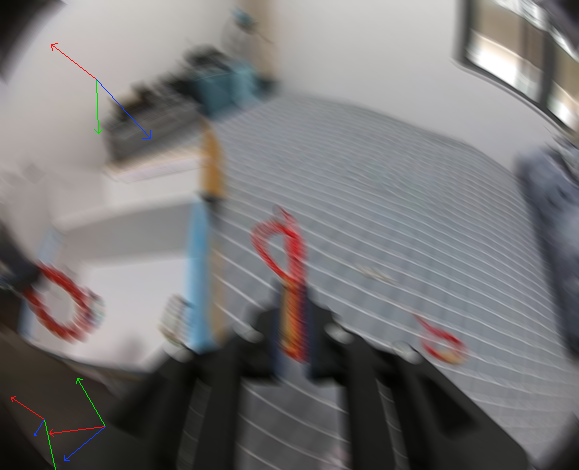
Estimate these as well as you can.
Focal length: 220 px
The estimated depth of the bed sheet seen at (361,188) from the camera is 22.2 inches.
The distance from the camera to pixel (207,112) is 35.9 inches.
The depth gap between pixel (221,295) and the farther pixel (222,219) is 4.6 inches.
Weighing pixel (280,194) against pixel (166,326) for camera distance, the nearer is pixel (166,326).
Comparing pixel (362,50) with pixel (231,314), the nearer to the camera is pixel (231,314).
